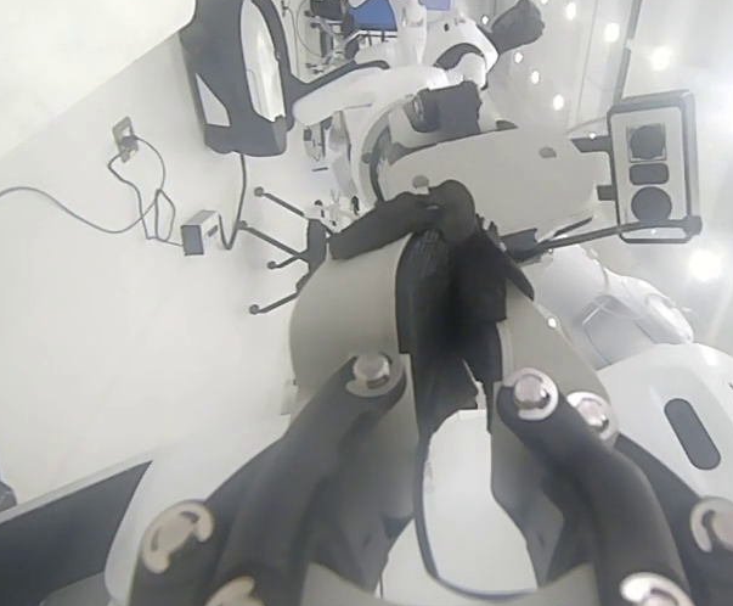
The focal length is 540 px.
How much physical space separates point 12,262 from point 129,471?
41.03 inches

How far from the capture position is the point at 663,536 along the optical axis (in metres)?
0.068

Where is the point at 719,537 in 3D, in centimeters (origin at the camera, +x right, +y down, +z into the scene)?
(4.8, 3.2, 6.9)

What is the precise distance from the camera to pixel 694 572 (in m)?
0.067

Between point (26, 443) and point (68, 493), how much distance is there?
0.986m

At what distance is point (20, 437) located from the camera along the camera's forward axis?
1474 mm

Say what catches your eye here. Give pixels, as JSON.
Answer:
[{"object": "tie", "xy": [444, 324]}]

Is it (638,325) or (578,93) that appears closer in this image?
(638,325)

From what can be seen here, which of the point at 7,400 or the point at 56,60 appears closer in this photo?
the point at 56,60

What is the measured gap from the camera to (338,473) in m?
0.085

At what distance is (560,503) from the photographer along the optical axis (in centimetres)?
8.0

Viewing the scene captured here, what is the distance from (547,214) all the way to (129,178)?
6.560 ft

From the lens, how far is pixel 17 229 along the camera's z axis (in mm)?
1450

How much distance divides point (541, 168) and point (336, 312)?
74mm

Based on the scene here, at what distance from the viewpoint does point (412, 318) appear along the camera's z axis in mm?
107

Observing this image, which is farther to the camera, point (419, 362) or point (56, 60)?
point (56, 60)

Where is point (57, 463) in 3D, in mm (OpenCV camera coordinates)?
(-755, 393, 1616)

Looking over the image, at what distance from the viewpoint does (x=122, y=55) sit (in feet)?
1.647
